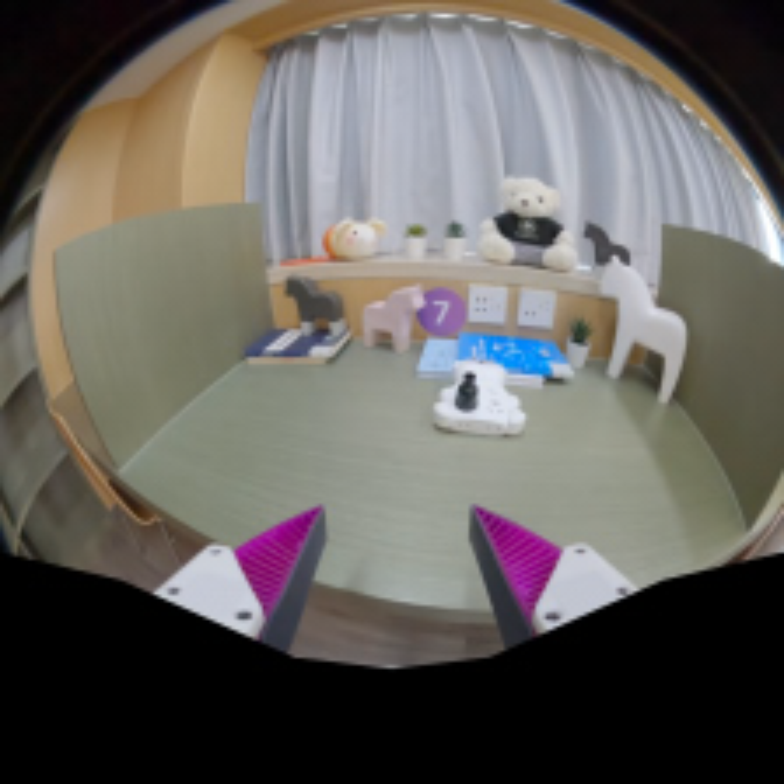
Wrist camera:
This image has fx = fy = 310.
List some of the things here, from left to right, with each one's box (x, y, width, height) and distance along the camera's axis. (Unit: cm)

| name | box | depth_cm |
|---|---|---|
| dark blue book | [245, 329, 105, 35] | 69.1 |
| dark gray horse figurine | [284, 276, 62, 60] | 67.7 |
| orange and white plush toy | [322, 217, 63, 42] | 69.9 |
| pink horse figurine | [364, 287, 63, 67] | 64.7 |
| small potted plant | [406, 224, 21, 35] | 73.6 |
| purple round sign | [416, 287, 50, 49] | 69.0 |
| blue book | [416, 340, 42, 38] | 62.9 |
| white game controller | [434, 360, 91, 74] | 41.5 |
| small potted plant | [444, 220, 22, 39] | 67.8 |
| blue book | [458, 332, 116, 46] | 57.3 |
| white wall socket | [469, 284, 39, 42] | 64.6 |
| white teddy bear | [480, 178, 98, 95] | 60.8 |
| white wall socket | [518, 287, 38, 42] | 62.0 |
| small potted plant | [567, 318, 25, 50] | 57.5 |
| dark gray horse figurine | [584, 224, 46, 42] | 56.9 |

